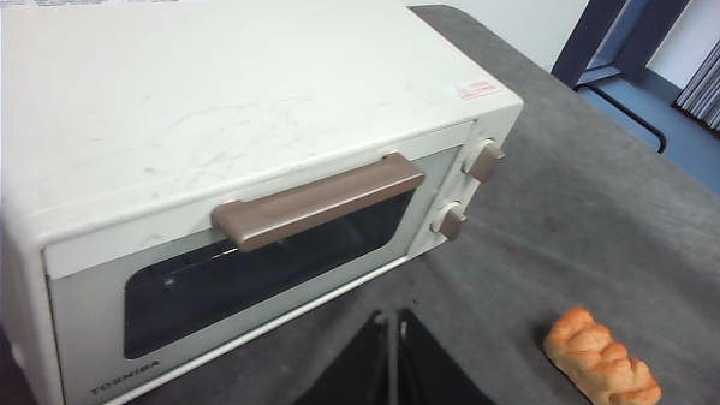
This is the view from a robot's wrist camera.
Operator: In the image, does the bread appear up or down from the handle?
Robot: Down.
Operator: Is the handle positioned to the left of the end effector? Write 1 for yes and 0 for no.
Robot: 1
Operator: Moving the bread toward the handle: is that a move to the left or to the right in this view?
Robot: Left.
Operator: Taking the handle as the reference, is the bread farther or closer from the camera's point of view?
Robot: Farther.
